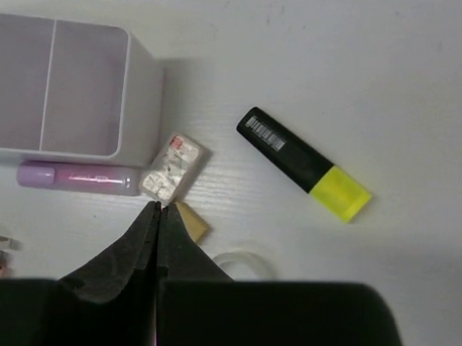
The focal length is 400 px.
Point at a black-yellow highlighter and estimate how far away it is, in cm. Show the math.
Location: (315, 174)
Opposite edges: (242, 118), (360, 209)
Apparent size = √((360 − 242)² + (209 − 118)²) = 149 px
Real size ≈ 10.5 cm
Depth = focal length × real size ÷ apparent size = 400 × 10.5 ÷ 149 = 28.2 cm
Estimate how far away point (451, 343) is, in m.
0.251
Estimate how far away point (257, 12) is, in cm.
31.9
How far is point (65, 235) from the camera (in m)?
0.353
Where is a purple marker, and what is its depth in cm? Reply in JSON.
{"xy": [98, 179], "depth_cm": 33.3}
